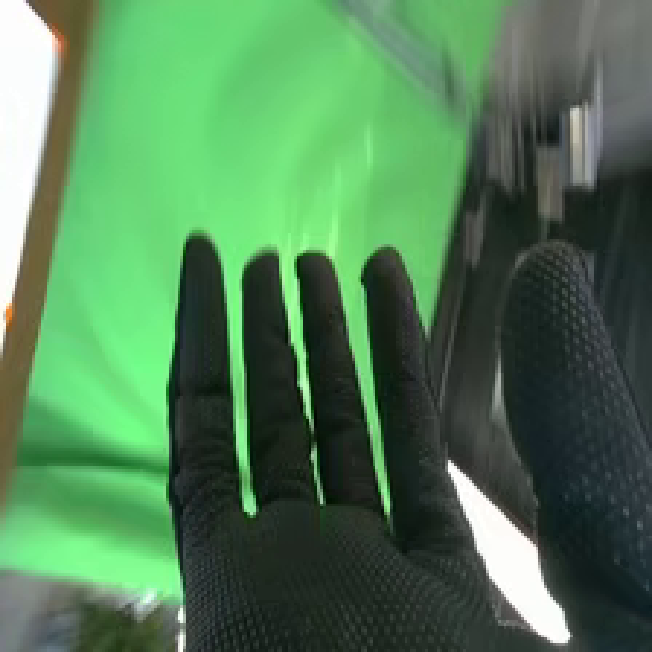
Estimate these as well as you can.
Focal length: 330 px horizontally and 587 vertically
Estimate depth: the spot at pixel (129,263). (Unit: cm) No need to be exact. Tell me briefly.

The depth is 105 centimeters.

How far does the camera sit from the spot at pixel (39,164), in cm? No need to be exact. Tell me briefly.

Approximately 29 centimeters.

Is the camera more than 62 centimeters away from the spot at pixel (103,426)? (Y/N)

Y

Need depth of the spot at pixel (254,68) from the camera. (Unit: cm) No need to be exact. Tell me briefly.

105 centimeters or so.

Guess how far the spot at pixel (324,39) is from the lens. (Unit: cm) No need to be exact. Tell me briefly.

That's 114 centimeters.

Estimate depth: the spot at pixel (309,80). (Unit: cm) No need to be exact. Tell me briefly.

Estimated at 112 centimeters.

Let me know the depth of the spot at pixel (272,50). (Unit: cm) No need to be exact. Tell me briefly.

Roughly 107 centimeters.

